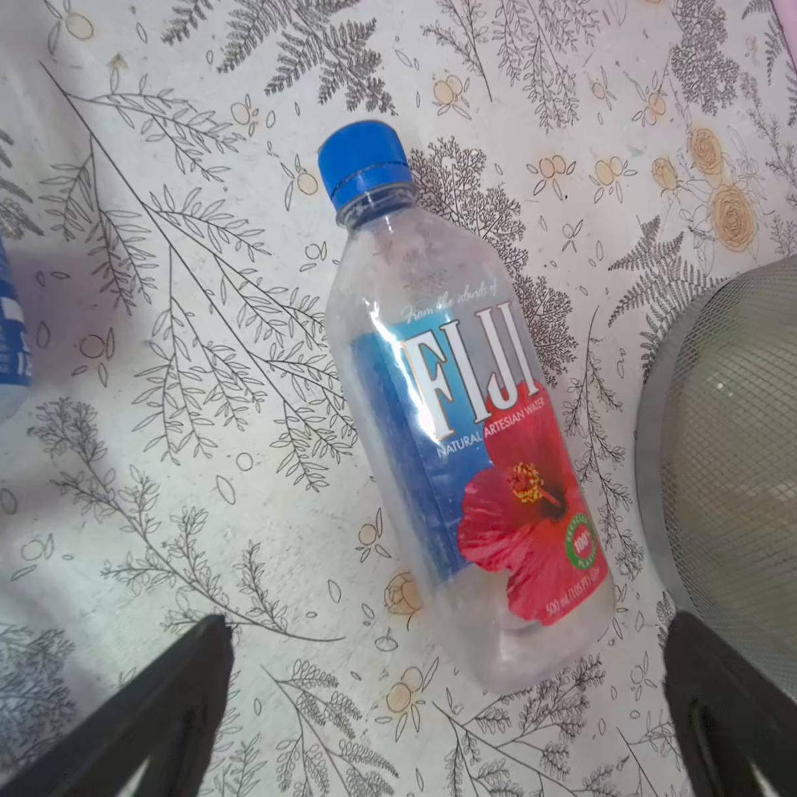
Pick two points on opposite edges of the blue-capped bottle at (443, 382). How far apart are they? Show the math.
Real size ≈ 17.9 cm
Opposite edges: (356, 123), (542, 676)
Apparent size = sqrt((542 - 356)^2 + (676 - 123)^2) = 583 px
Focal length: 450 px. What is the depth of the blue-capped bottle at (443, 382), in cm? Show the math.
Distance = focal length * real size / apparent size = 450 * 17.9 / 583 = 13.8 cm
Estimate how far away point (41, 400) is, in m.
0.149
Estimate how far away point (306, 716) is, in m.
0.172
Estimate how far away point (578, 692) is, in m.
0.217
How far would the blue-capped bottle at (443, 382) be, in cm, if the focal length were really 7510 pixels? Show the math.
Distance = focal length * real size / apparent size = 7510 * 17.9 / 583 = 230.6 cm
